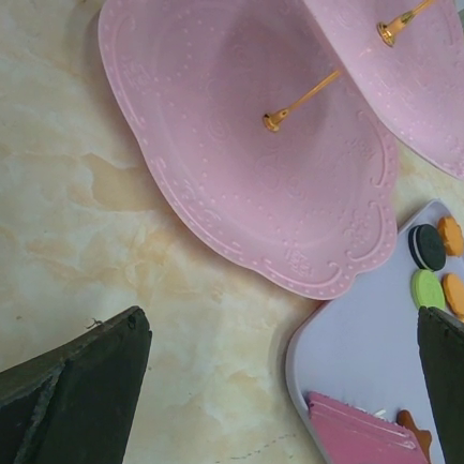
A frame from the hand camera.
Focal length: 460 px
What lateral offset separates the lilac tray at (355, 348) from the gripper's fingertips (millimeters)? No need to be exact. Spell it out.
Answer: Right fifty-two millimetres.
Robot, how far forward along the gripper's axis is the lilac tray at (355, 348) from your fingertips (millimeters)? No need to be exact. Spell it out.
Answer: Eighty-one millimetres.
